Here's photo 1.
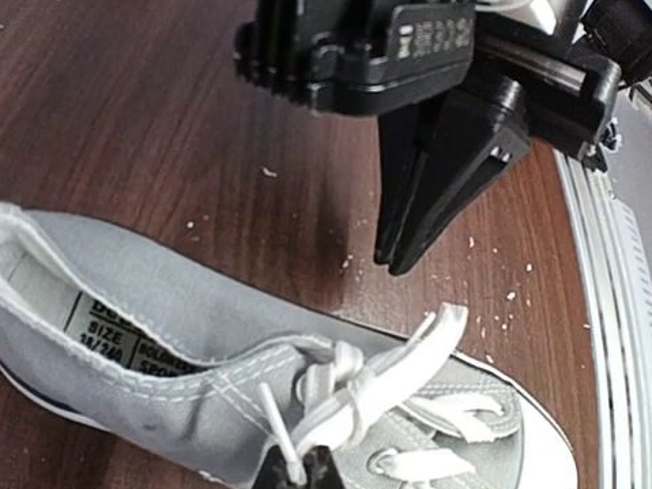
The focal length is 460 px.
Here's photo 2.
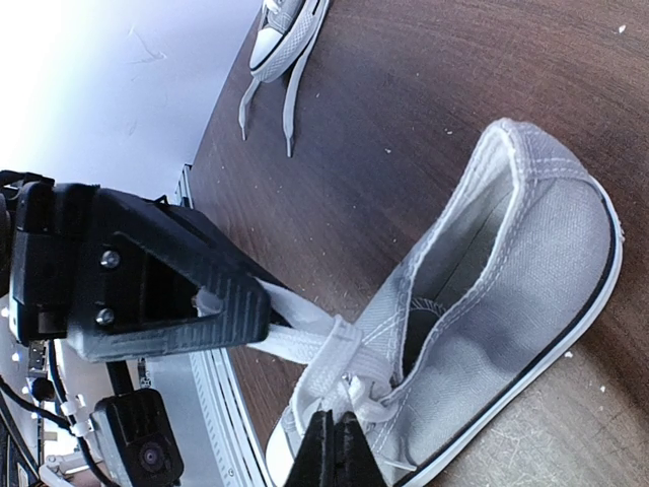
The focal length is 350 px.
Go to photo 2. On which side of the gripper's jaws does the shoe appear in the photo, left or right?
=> right
